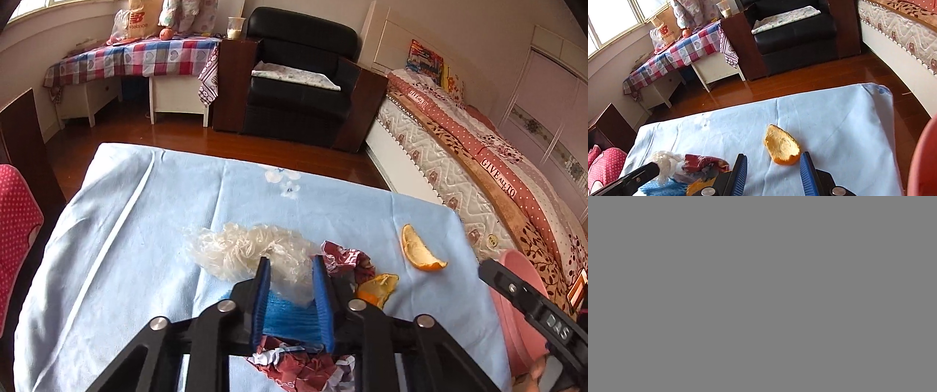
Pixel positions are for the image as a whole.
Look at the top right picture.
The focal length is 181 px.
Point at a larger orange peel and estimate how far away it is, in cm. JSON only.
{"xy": [782, 147], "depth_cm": 21.2}
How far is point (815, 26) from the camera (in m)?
1.06
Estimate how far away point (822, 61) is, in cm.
123.9
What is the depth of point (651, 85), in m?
1.47
